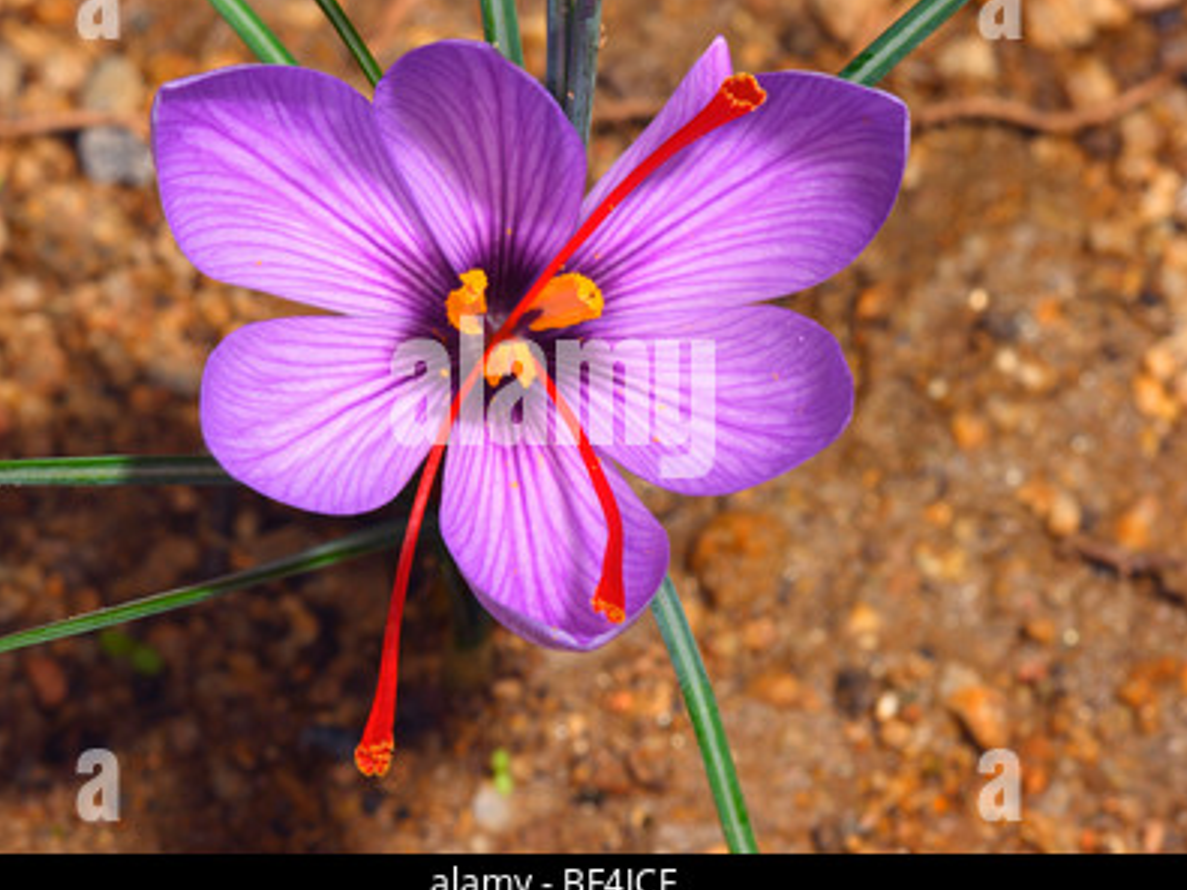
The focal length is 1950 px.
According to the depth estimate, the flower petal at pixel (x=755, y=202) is 5.5 inches from the camera.
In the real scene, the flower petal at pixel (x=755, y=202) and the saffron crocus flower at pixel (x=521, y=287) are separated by 0.8 inches, point to point.
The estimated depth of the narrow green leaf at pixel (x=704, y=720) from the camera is 5.8 inches.
